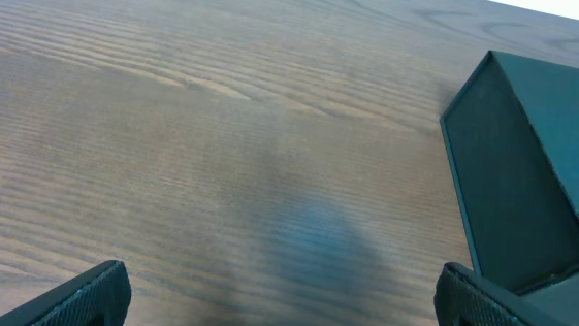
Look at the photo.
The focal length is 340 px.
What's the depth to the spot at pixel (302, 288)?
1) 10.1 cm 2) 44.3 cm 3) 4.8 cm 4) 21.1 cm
4
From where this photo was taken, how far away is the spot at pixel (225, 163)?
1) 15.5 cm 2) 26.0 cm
2
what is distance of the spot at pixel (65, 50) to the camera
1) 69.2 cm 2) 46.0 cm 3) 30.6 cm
3
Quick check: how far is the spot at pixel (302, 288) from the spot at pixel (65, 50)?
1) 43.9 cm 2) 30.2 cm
2
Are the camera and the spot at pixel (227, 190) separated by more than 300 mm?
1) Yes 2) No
2
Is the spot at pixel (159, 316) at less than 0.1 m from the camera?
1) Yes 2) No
2
